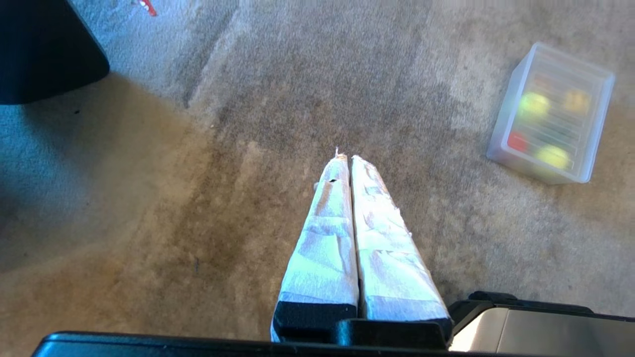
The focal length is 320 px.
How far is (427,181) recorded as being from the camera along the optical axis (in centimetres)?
67.6

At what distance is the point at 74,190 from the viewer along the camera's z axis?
2.104 feet

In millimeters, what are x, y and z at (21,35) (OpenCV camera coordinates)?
(-490, -245, 532)

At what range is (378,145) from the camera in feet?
2.26

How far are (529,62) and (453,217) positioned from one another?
36.4 centimetres

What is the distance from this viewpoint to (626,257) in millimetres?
664

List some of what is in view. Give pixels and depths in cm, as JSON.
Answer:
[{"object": "box", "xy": [501, 128], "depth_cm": 66.8}]

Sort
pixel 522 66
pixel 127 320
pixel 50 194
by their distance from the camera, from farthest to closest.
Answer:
1. pixel 522 66
2. pixel 50 194
3. pixel 127 320

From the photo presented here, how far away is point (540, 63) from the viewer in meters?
0.68

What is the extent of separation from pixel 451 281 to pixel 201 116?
24.42 inches

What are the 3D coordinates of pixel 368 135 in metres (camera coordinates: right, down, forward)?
(0.112, -0.105, 0.693)

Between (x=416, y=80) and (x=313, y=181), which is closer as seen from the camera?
(x=313, y=181)

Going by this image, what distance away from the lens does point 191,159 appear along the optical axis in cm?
66.6

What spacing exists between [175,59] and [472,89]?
0.68m

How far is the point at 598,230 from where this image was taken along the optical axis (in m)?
0.67

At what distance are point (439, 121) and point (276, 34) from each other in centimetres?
42.1

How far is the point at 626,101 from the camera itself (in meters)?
0.75

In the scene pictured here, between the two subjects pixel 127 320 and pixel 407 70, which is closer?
pixel 127 320
